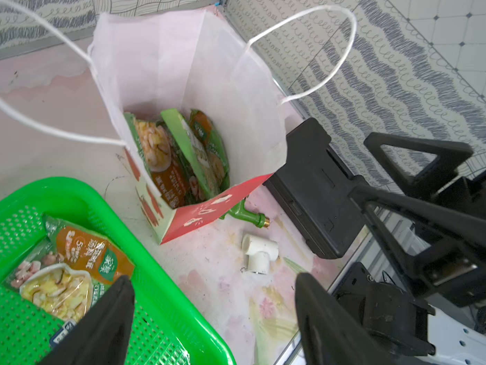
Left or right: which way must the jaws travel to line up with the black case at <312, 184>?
right
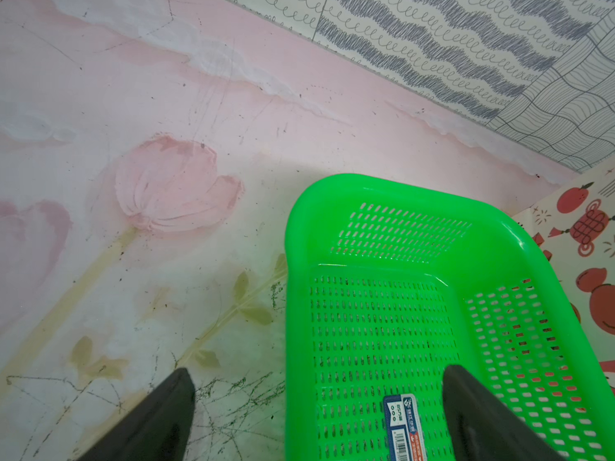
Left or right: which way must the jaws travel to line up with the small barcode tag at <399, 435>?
right
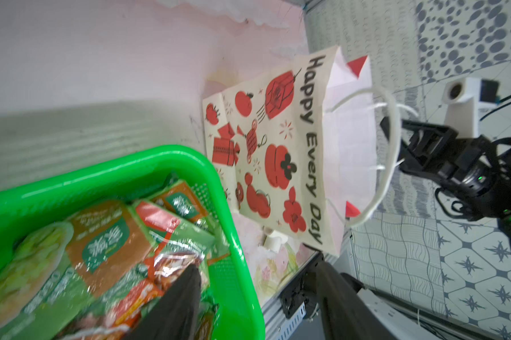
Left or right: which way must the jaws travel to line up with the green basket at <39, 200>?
left
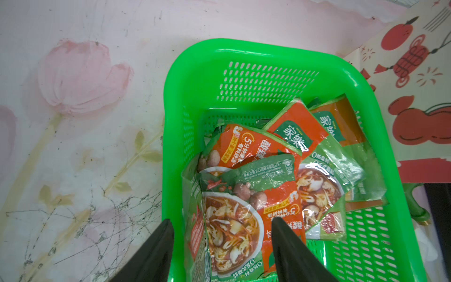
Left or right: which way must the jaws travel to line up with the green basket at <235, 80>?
right
